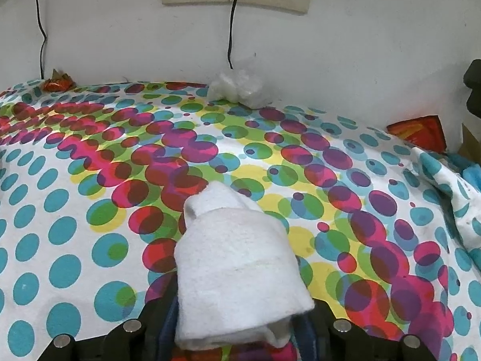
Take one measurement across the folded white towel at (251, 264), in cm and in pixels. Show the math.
Actual size ≈ 4.9 cm
Opposite edges: (176, 266), (298, 264)
Apparent size = √((298 - 176)² + (266 - 264)²) = 122 px
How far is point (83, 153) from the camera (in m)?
0.195
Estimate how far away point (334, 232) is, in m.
0.156
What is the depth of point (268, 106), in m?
0.262
